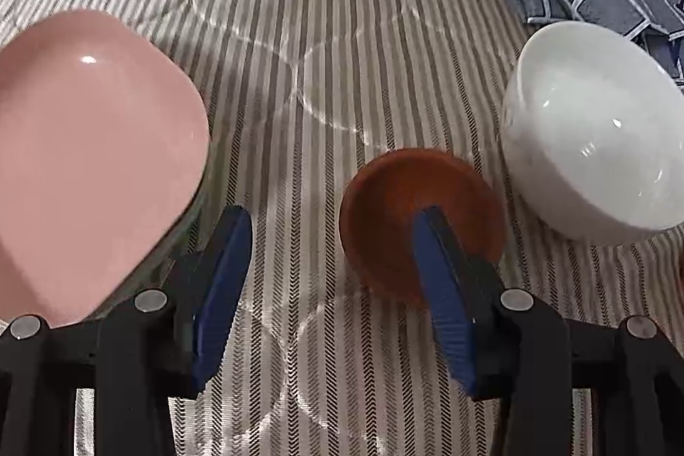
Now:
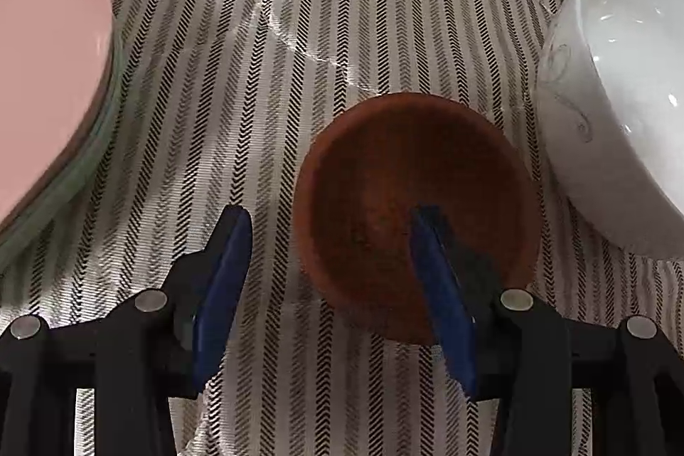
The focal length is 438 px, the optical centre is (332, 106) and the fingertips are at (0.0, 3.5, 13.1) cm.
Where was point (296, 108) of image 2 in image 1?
[330, 165]
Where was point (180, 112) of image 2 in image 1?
[248, 174]
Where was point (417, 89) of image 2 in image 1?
[414, 144]
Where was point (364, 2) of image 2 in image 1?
[371, 80]
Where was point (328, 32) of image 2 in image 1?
[347, 106]
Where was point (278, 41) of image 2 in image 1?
[312, 118]
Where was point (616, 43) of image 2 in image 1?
[560, 92]
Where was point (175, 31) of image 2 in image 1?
[235, 115]
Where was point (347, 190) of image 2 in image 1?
[372, 217]
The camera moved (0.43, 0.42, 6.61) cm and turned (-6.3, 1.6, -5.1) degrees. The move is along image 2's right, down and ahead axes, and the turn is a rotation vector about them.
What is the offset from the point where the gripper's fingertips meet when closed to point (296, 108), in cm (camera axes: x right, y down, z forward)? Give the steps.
In image 1: (330, 165)
Lens distortion: small
With the camera's turn undone = (330, 165) rotated by (6.3, -1.6, 5.1) degrees = (315, 116)
Parallax in x = 315 - 296 = 19 px
Pixels from centre = 315 - 332 = -17 px
Depth = (focal length · move right - pixels from centre · move ahead) / parallax = (438 · 0.43 - (-17) · 6.61) / 19 = (188.34 - (-112.37)) / 19 = 300.71 / 19 = 15.8 cm
Right of the camera = (x - centre x) · depth / focal length = (296 - 332) · 15.8 / 438 = -1.3 cm
Down from the camera = (y - centre y) · depth / focal length = (108 - 106) · 15.8 / 438 = 0.1 cm
Offset = (right, down, depth) - fingertips = (-1.3, 0.1, 15.8) - (0.0, 3.5, 13.1) = (-1.3, -3.4, 2.7) cm
Between the fingers? no
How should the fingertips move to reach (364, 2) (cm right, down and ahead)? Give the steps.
In image 1: (371, 80)
Lens distortion: too large to triangulate
Depth by eye ≈ 18.3 cm
Right of the camera = (x - centre x) · depth / focal length = (364 - 332) · 18.3 / 438 = 1.3 cm
Down from the camera = (y - centre y) · depth / focal length = (2 - 106) · 18.3 / 438 = -4.3 cm
Offset = (right, down, depth) - fingertips = (1.3, -4.3, 18.3) - (0.0, 3.5, 13.1) = (1.3, -7.8, 5.2) cm
Between the fingers? no
